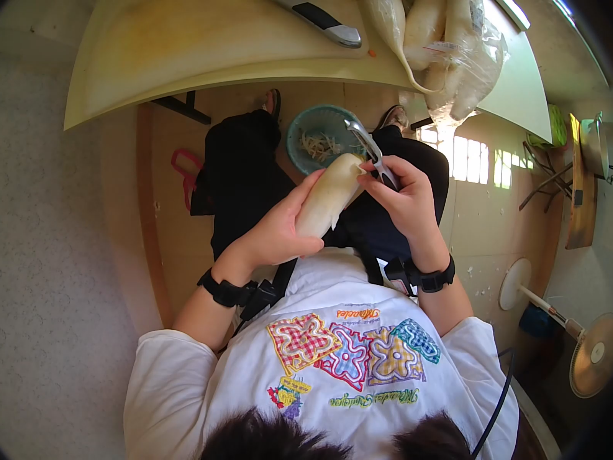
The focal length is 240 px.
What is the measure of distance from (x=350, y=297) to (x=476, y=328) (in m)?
0.211

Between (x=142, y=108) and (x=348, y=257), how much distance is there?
1119 mm

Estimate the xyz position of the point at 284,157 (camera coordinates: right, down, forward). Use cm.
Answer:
(-7.0, -23.8, 74.6)

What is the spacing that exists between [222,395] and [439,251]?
0.991 feet

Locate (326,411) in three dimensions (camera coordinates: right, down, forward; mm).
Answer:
(23, 164, 167)

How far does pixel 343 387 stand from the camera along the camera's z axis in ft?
0.623

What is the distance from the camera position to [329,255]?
15.52 inches

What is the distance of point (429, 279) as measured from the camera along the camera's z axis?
29.4 centimetres

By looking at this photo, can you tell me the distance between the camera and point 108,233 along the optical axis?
0.685 metres

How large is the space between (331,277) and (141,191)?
985 mm

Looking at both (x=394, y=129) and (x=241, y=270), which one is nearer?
(x=241, y=270)

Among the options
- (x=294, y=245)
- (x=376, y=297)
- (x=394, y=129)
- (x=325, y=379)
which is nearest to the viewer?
(x=325, y=379)

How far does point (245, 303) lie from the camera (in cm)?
33.2

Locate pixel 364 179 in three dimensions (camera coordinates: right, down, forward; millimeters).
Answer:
(72, -62, 281)

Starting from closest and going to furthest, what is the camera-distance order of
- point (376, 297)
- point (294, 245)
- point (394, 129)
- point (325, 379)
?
point (325, 379), point (294, 245), point (376, 297), point (394, 129)

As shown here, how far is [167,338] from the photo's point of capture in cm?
24.7

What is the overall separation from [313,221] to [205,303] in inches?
7.58

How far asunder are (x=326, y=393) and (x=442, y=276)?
217mm

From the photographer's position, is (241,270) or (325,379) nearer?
(325,379)

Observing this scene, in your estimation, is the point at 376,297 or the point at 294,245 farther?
the point at 376,297

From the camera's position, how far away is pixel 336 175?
29.1 centimetres

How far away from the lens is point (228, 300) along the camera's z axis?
30.7 cm

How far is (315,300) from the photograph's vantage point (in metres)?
0.309
